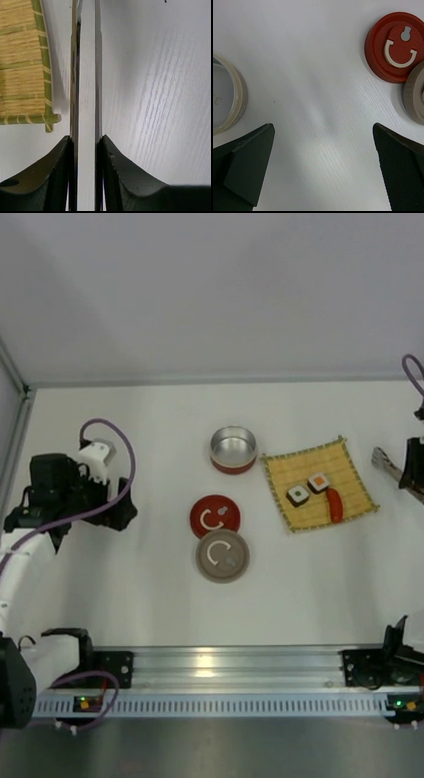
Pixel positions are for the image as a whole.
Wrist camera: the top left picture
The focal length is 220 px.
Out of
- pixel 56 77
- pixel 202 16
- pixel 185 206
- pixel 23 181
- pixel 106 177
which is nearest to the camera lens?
pixel 185 206

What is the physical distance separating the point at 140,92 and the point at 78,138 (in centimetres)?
8.7

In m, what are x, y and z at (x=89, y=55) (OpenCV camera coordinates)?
(-0.017, -0.050, 0.219)

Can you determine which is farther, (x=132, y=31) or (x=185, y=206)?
(x=132, y=31)

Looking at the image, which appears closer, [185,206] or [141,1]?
[185,206]

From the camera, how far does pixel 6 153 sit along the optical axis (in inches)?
10.52

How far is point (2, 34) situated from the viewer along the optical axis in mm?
218

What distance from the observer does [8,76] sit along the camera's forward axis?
0.229 metres

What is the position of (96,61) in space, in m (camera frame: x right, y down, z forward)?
(-0.010, -0.043, 0.221)

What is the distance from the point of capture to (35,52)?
0.712ft

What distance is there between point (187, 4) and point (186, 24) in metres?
0.017

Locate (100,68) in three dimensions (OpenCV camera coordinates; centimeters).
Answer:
(-0.5, -3.7, 22.2)

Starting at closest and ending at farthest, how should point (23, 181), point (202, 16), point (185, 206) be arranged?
point (185, 206) < point (23, 181) < point (202, 16)

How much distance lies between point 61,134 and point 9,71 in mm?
90

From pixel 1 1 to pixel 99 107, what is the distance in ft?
0.466

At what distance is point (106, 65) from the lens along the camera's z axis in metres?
0.221

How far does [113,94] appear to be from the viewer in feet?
0.752

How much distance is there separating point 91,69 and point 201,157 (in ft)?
0.494

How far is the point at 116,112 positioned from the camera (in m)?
0.235

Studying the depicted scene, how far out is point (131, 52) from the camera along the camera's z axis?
21.5cm

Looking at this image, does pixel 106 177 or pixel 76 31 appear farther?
pixel 76 31

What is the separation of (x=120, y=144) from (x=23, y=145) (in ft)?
0.385

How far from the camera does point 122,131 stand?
0.241 m
